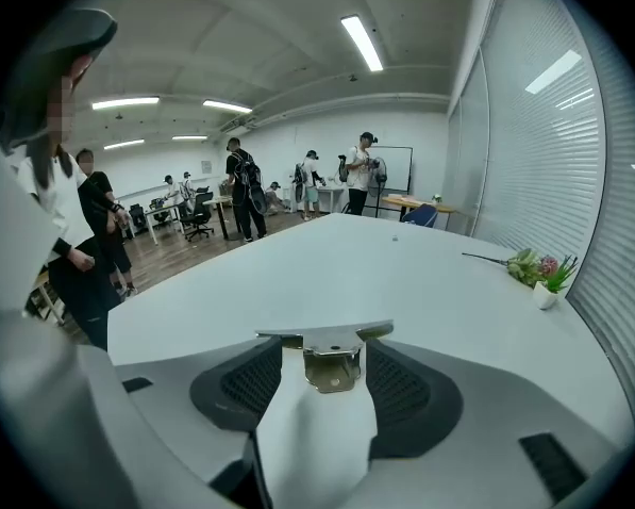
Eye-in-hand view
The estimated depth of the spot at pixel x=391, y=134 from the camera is 9.3 ft.
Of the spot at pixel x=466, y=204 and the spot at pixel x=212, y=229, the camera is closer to the spot at pixel x=466, y=204.
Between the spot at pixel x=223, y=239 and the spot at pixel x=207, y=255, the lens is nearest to the spot at pixel x=207, y=255.
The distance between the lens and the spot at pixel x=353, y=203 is 8.7 ft.
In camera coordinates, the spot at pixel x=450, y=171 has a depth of 6.6 ft.
